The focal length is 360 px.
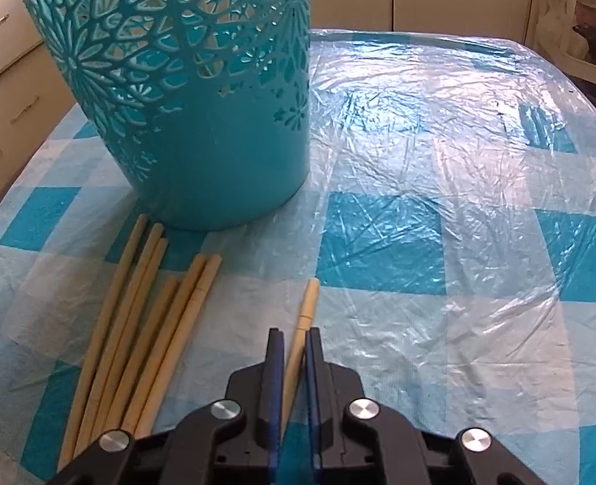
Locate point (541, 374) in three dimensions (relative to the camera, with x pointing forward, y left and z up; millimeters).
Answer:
(107, -93, -49)

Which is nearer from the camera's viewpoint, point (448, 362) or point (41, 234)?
point (448, 362)

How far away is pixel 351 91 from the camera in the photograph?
242mm

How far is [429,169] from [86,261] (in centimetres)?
19.3

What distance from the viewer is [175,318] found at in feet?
0.455

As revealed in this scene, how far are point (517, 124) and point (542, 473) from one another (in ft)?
0.698

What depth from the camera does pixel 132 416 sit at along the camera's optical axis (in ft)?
0.368

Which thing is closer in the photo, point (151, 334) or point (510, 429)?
point (510, 429)

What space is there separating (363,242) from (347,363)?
0.185ft

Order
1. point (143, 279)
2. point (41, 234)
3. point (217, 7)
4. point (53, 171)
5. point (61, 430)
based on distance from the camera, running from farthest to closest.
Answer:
1. point (53, 171)
2. point (41, 234)
3. point (143, 279)
4. point (61, 430)
5. point (217, 7)

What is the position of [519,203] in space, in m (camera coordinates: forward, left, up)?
(0.162, -0.116, 0.021)

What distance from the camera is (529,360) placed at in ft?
0.366

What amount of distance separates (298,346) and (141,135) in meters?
0.099

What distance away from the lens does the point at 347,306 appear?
13.9 cm

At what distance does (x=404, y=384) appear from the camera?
0.379 ft

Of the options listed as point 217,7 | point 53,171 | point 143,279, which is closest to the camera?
point 217,7

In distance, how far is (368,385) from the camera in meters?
0.117

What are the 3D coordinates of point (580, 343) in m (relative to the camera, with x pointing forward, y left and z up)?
(0.110, -0.118, -0.041)

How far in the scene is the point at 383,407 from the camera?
7.8cm

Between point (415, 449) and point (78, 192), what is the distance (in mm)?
239

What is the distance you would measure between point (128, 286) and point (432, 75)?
262 mm

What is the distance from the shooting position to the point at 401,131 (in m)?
0.207

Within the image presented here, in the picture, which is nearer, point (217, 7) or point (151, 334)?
point (217, 7)
